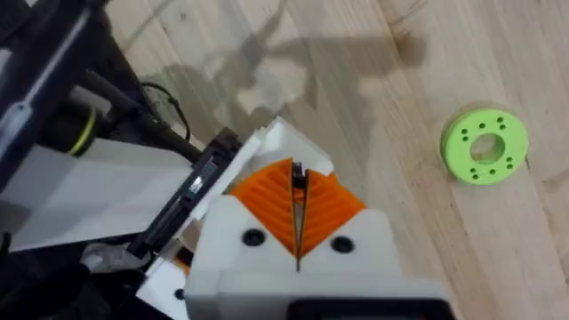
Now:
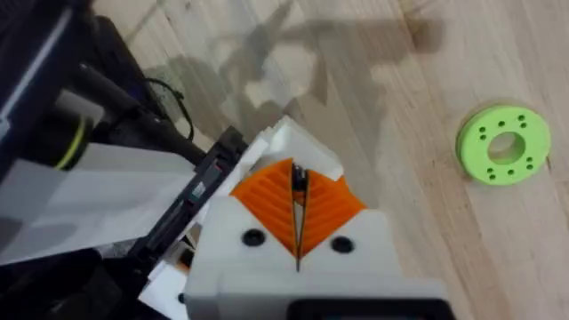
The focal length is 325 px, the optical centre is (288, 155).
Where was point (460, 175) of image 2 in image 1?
[446, 175]
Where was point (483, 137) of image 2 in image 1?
[465, 138]
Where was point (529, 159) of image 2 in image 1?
[509, 159]
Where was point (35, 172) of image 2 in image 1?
[49, 159]
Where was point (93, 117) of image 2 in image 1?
[102, 110]
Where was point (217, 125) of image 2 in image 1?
[210, 129]
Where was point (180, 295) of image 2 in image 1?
[178, 291]
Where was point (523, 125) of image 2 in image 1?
[502, 127]
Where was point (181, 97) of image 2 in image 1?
[176, 103]
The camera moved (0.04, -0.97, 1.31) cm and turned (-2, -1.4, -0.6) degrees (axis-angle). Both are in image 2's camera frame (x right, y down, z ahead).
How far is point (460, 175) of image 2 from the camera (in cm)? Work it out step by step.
Match in image 1: (446, 175)
Lens distortion: small
With the camera's turn undone = (446, 175) rotated by (2, 1.4, 0.6) degrees = (456, 166)
Disparity in y = 166 - 175 = -9 px, too small to triangulate
Depth by eye ≈ 38.2 cm
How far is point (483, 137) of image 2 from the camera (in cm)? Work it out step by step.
Match in image 1: (465, 138)
Lens distortion: small
With the camera's turn undone = (465, 138) rotated by (2, 1.4, 0.6) degrees = (476, 128)
Disparity in y = 128 - 137 = -9 px, too small to triangulate
Depth by eye ≈ 35.1 cm
